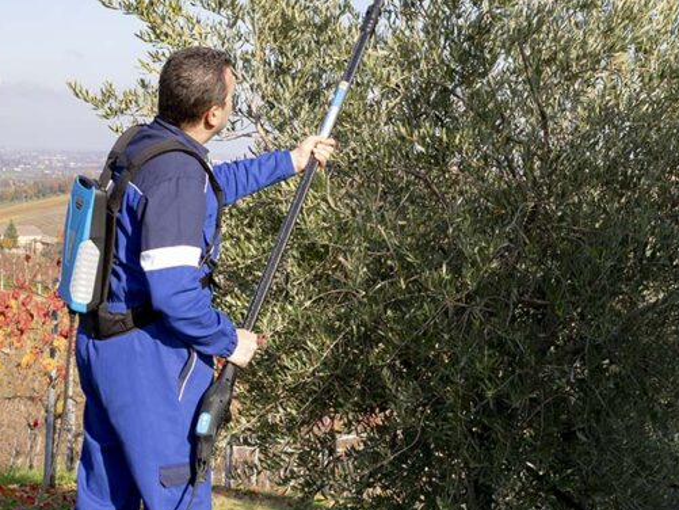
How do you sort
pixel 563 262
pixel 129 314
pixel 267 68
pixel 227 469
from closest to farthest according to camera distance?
pixel 129 314
pixel 563 262
pixel 267 68
pixel 227 469

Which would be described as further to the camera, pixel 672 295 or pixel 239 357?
pixel 672 295

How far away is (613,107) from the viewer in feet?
21.1

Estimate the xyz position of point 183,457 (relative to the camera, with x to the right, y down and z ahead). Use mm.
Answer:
(-667, 868, 4429)

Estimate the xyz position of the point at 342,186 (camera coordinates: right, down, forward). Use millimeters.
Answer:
(18, -439, 6455)

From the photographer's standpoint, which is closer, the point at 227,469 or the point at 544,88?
the point at 544,88

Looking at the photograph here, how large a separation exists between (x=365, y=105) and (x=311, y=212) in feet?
3.23

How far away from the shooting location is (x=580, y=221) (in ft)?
20.2

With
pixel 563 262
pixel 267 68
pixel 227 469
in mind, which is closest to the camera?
pixel 563 262

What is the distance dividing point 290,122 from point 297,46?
65 cm

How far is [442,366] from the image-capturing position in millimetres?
6034

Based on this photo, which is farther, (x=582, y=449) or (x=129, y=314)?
(x=582, y=449)

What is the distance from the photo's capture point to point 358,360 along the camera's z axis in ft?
21.3

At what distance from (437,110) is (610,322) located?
1.85 m

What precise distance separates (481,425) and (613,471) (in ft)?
3.00

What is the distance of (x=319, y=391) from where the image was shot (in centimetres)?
650

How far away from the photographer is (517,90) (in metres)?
6.40

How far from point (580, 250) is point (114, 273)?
9.59 feet

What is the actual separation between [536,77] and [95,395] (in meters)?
3.40

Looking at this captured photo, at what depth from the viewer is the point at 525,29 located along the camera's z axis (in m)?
6.18

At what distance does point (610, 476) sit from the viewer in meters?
6.49

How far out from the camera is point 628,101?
21.1 ft

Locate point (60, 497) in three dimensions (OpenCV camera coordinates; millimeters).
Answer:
(-3554, 3081, 13288)
